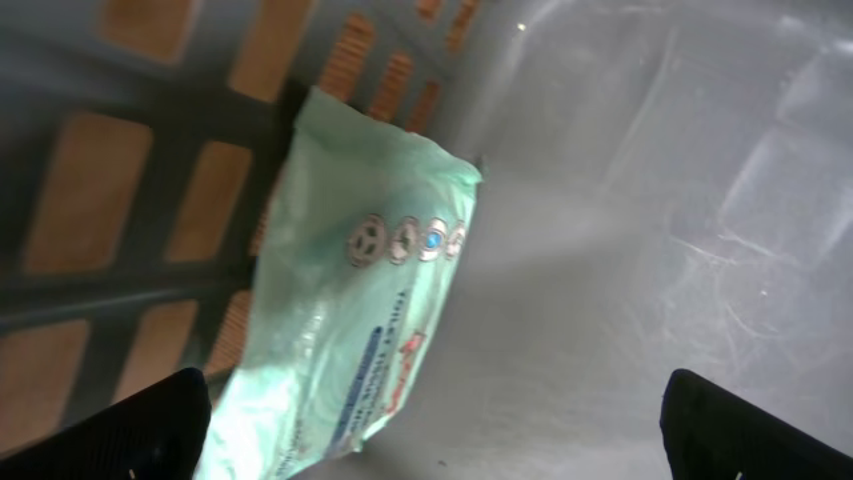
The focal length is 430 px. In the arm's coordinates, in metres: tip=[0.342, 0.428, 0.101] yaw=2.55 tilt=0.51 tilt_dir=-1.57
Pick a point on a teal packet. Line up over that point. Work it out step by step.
Teal packet: pixel (371, 208)
Where the gripper would land: (485, 318)
Offset right in the picture ≈ -0.018 m
Offset up in the picture ≈ 0.041 m
Picture right, in the arm's axes = (cos(yaw), sin(yaw)) = (cos(2.55), sin(2.55)) = (-0.830, 0.558)
Picture up, in the arm's axes = (-sin(yaw), cos(yaw)) = (-0.558, -0.830)
Move = offset right × picture right + offset up × picture up = -0.018 × (-0.830, 0.558) + 0.041 × (-0.558, -0.830) = (-0.008, -0.044) m
Target = tip + move = (0.342, 0.428) + (-0.008, -0.044) = (0.334, 0.384) m
Distance to move = √((-0.008)² + (-0.044)²) = 0.045 m
Lined up before the move (within 0.02 m)? 0.045 ≥ 0.02, so no
